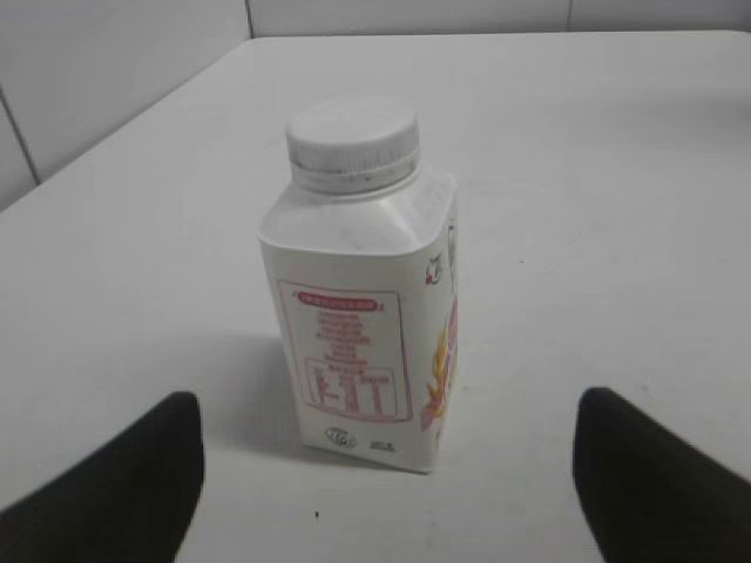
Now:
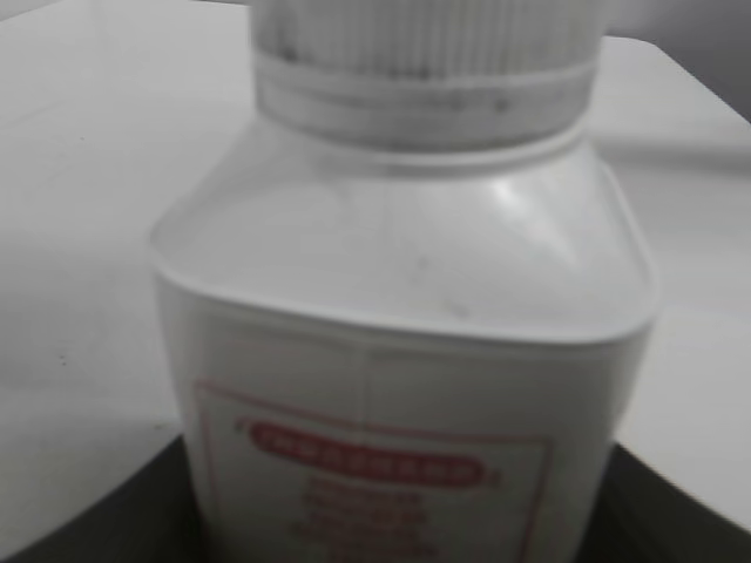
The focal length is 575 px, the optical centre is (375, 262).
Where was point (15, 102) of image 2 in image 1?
[247, 157]
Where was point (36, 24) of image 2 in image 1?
[225, 86]
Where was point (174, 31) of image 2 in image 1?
[330, 83]
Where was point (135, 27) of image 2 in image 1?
[300, 83]
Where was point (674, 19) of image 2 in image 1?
out of view
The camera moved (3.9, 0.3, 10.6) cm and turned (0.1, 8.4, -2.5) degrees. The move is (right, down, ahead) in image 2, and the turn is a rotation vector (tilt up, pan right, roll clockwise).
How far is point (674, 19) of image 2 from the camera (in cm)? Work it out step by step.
In image 1: out of view, so can't triangulate
Depth by eye: about 57.1 cm
